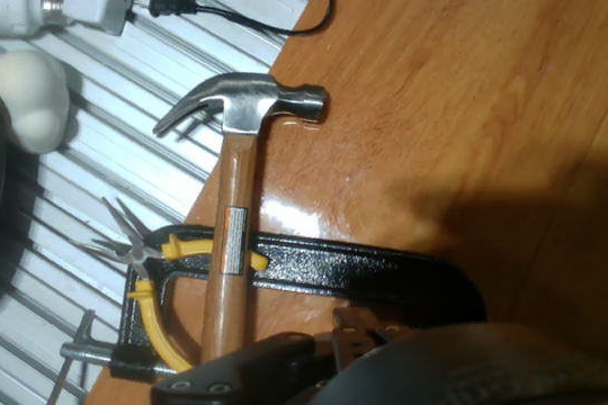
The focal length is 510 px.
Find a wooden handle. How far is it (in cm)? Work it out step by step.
Location: (225, 313)
Endpoints: (213, 247), (247, 251)
Size in pixels = √((247 − 213)² + (251 − 247)²) = 34 px
Actual size ≈ 2.7 cm
Distance = focal length × actual size / size in pixels = 510 × 2.7 / 34 = 40.5 cm
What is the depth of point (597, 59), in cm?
40.6
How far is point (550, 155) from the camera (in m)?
0.41
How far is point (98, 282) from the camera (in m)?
0.47
